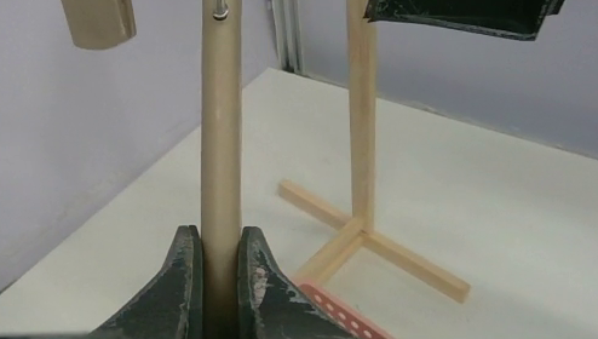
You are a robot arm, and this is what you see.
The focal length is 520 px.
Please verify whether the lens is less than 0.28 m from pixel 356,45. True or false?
false

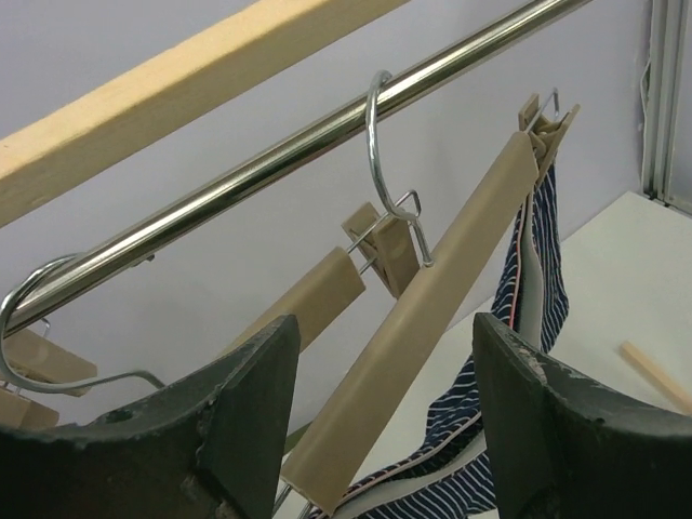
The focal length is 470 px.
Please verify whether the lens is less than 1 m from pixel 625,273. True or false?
true

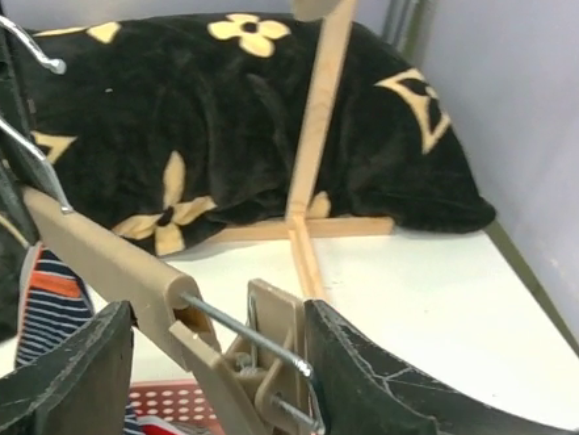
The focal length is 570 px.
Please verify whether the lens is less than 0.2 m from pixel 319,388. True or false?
true

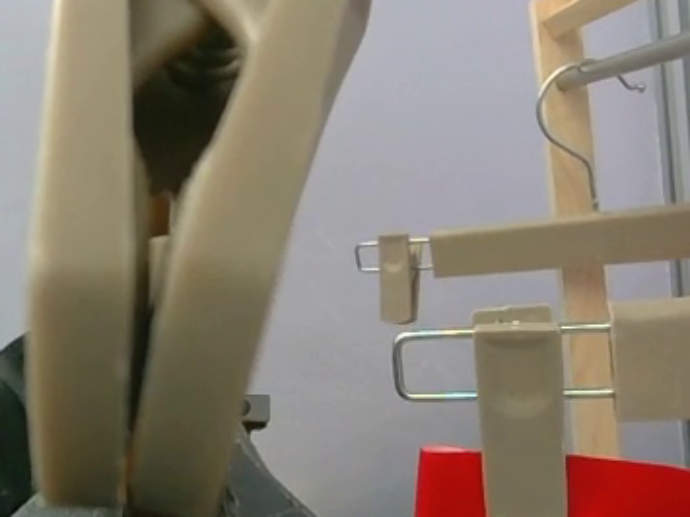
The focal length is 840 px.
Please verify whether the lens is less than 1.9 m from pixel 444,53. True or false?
true

